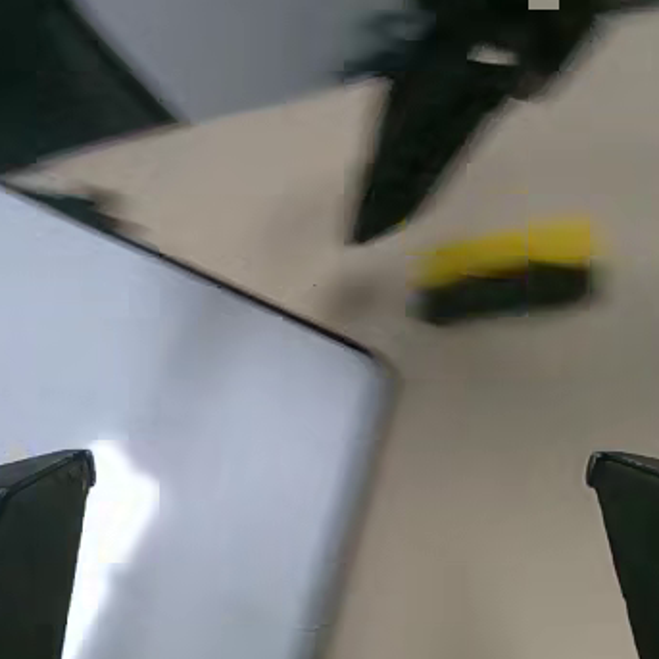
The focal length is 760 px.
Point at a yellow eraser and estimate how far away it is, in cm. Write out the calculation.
Pixel: (565, 244)
Edges: (419, 264), (596, 239)
Size in pixels = sqrt((596 - 419)^2 + (264 - 239)^2) = 179 px
Actual size: about 6.8 cm
Distance = focal length * actual size / size in pixels = 760 * 6.8 / 179 = 28.9 cm
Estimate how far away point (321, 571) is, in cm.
20.8
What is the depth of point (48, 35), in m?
0.864
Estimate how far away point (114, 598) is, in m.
0.178
